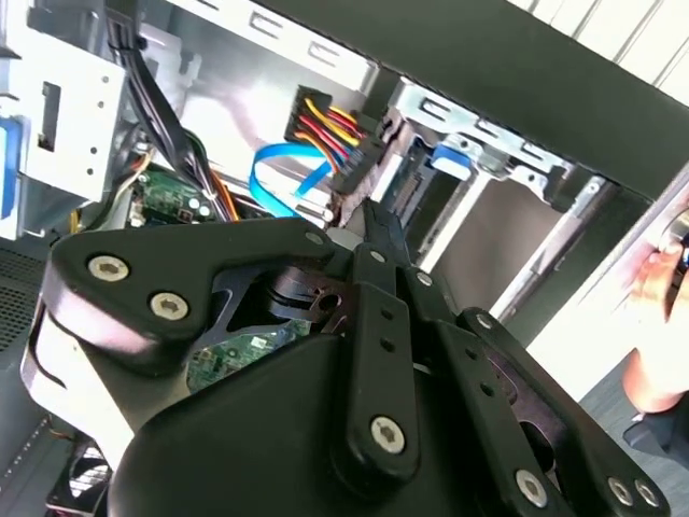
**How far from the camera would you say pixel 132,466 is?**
53 mm

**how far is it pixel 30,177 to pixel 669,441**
784 mm

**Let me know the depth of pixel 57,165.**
179 mm

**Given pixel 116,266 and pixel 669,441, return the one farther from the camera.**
Pixel 669,441

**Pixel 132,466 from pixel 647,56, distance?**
407 mm

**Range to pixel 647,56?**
317 mm

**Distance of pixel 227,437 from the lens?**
61 mm

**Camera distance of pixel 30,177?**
182 mm

